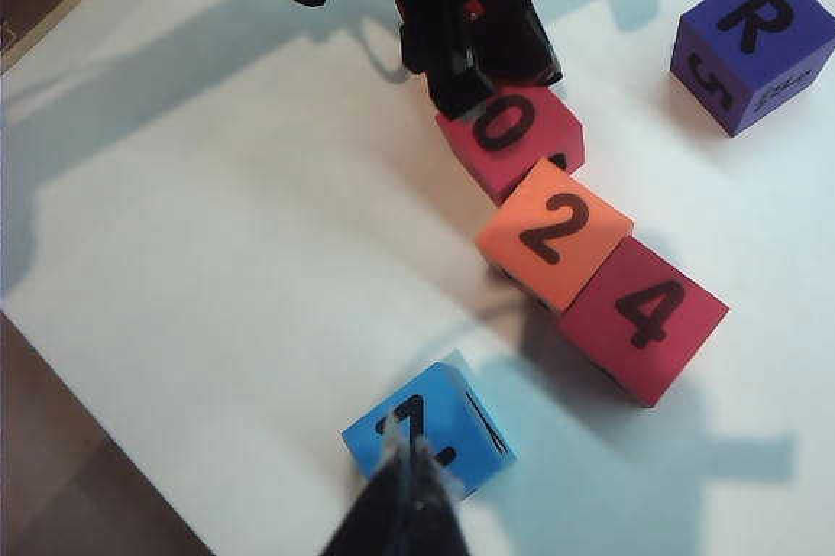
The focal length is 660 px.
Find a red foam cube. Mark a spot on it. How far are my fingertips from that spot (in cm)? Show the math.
Where the fingertips would meet: at (410, 462), depth ≈ 9.6 cm
Red foam cube: at (641, 317), depth ≈ 27.0 cm
Forward = object depth − fingertip depth = 27.0 − 9.6 = 17.4 cm
Right of the fingertips ≈ 7.9 cm
Down from the fingertips ≈ 0.9 cm
Distance = √(forward² + right² + down²) = √(17.4² + 7.9² + 0.9²) = 19.1 cm
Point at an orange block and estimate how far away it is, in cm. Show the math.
Pixel: (552, 236)
Edges: (517, 280), (588, 190)
Size in pixels = √((588 − 517)² + (280 − 190)²) = 115 px
Physical size ≈ 5.0 cm
Distance from the camera = focal length × physical size ÷ size in pixels = 660 × 5.0 ÷ 115 = 28.7 cm
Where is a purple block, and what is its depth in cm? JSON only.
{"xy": [760, 38], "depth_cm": 29.6}
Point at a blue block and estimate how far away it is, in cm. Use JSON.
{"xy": [439, 403], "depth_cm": 27.4}
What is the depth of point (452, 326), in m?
0.33
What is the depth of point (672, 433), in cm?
30.1
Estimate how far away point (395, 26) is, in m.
0.39
